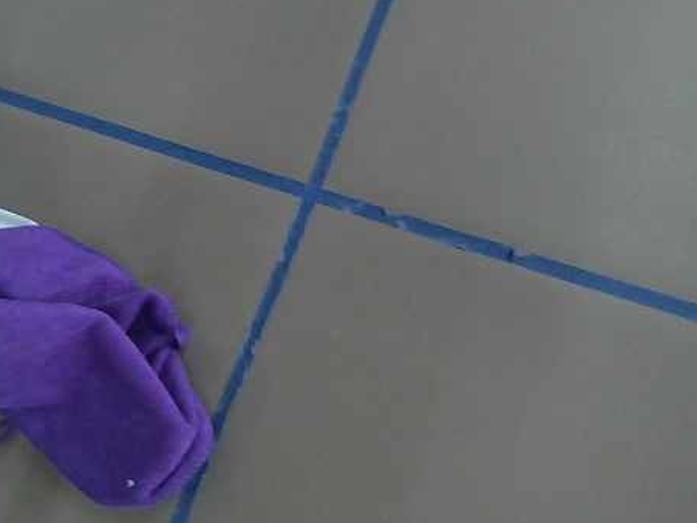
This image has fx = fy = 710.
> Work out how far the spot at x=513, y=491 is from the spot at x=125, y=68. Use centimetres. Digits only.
37
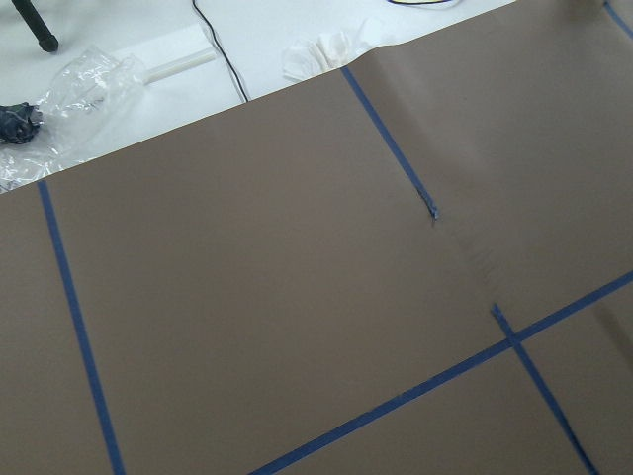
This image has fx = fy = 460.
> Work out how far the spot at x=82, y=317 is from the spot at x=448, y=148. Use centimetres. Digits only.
46
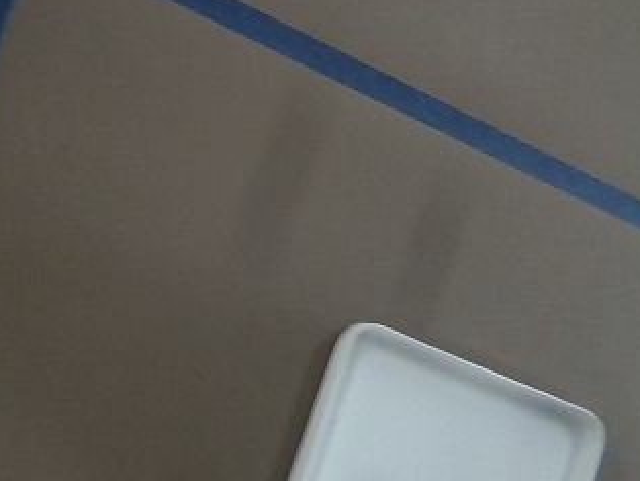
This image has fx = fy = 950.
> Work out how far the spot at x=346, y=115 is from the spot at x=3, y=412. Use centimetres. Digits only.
15
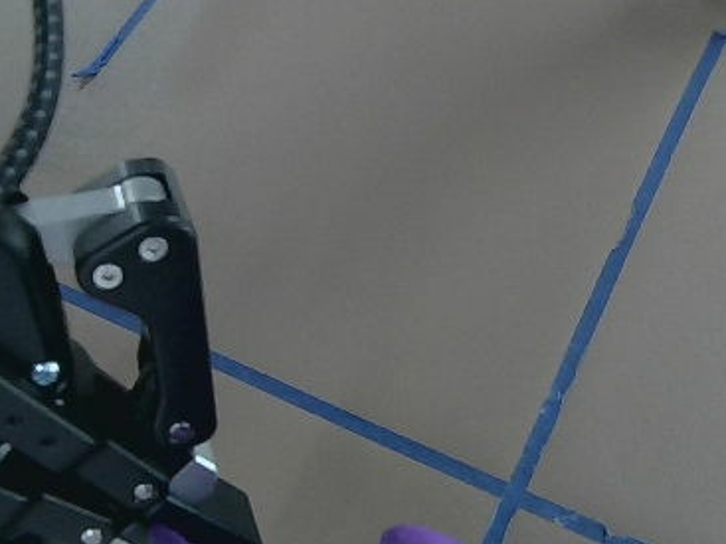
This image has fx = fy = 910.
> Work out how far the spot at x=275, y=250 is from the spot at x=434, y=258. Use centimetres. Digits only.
10
